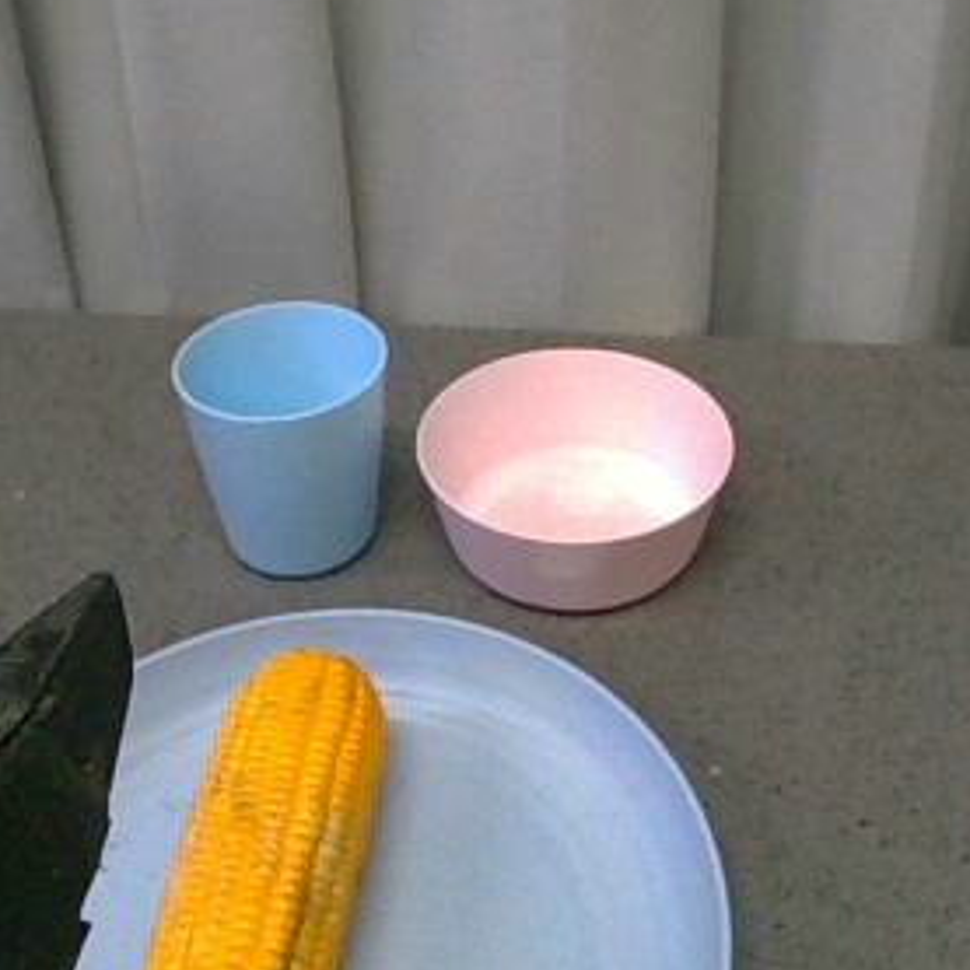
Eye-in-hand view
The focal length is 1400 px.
Sweeping sideways from the photo's centre, which direction gets you to the corn at (243, 961) before you hit the edge, right or left?
Left.

Which side of the frame, right or left, holds the corn at (243, 961)?
Left.

If the robot shifts sideways to the camera's left, does it go toward or away from the cup at (281, 383)?
Toward.

